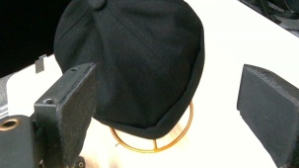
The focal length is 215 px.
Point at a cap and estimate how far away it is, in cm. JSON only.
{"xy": [134, 45], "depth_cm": 19.3}
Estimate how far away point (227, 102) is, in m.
0.38
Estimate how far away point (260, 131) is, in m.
0.09
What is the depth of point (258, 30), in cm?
47.4
